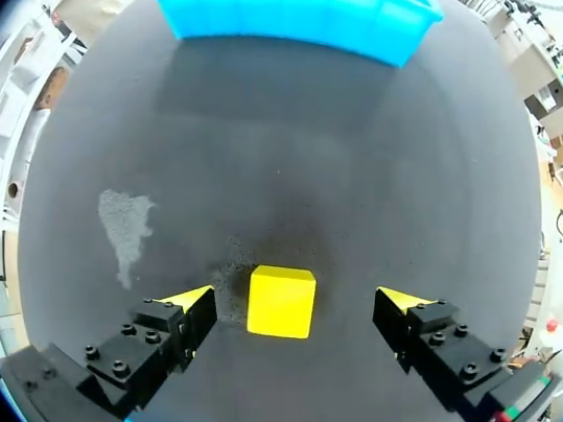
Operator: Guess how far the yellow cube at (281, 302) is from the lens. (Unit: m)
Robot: 0.094 meters
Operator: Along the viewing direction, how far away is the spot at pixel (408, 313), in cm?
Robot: 6.8 centimeters
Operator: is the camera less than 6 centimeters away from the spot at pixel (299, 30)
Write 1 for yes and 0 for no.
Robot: 0
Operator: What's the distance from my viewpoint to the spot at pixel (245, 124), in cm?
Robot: 13.8 centimeters
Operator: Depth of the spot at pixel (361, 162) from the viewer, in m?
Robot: 0.134 meters
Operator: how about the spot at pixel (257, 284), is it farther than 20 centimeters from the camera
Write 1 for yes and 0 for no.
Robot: 0
